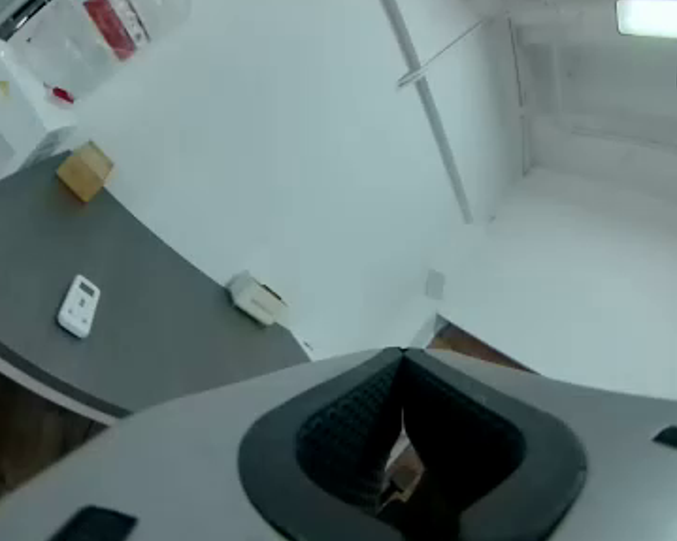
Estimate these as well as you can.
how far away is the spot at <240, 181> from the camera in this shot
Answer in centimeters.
Around 106.8 cm.
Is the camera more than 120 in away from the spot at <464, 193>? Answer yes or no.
No.
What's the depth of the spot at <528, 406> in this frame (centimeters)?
Around 6.8 cm.
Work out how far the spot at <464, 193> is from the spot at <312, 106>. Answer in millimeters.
Around 1252 mm.
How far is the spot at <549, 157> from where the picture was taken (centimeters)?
Around 198.6 cm.
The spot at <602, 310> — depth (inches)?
Around 55.2 in.
